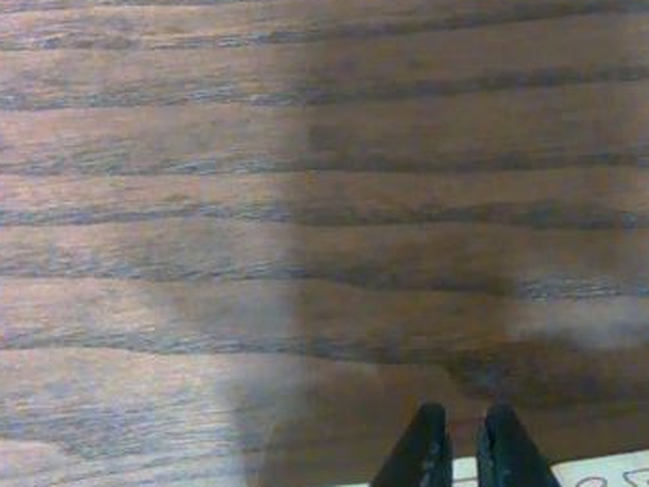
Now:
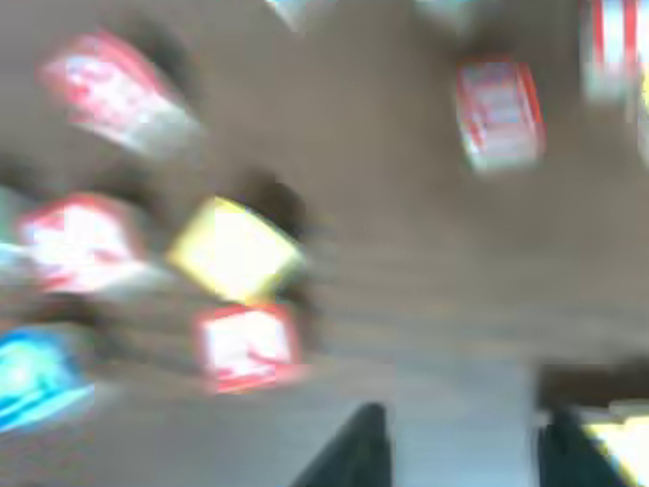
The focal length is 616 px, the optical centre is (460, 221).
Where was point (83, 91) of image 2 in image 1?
out of view
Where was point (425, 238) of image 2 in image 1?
out of view
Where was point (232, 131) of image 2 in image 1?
out of view
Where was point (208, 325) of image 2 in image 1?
out of view
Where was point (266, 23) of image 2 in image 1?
out of view
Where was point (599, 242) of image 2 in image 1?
[352, 125]
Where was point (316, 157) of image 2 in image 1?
out of view
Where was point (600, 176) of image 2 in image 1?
out of view
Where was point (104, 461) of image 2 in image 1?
out of view
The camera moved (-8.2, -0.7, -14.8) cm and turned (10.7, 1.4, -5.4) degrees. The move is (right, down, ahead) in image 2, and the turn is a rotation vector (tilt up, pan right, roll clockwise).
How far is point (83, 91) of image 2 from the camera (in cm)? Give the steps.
In image 1: out of view, so can't triangulate
Depth by eye ≈ 24.0 cm
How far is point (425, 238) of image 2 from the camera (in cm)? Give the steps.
In image 1: out of view, so can't triangulate
Depth by eye ≈ 26.5 cm
